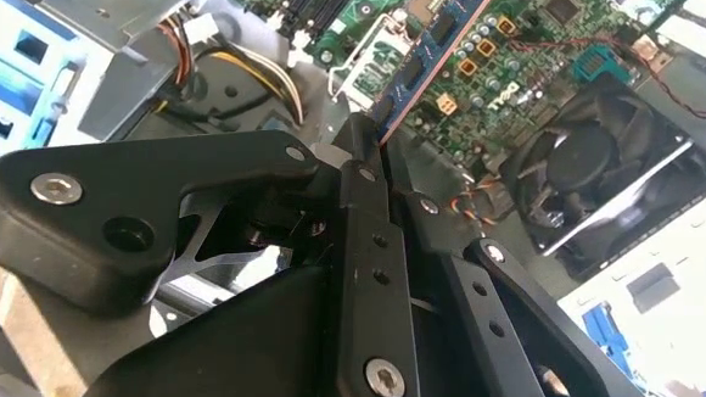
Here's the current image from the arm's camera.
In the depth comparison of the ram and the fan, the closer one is the ram.
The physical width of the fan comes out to 3.5 inches.
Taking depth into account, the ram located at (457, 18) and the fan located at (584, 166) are 6.4 inches apart.
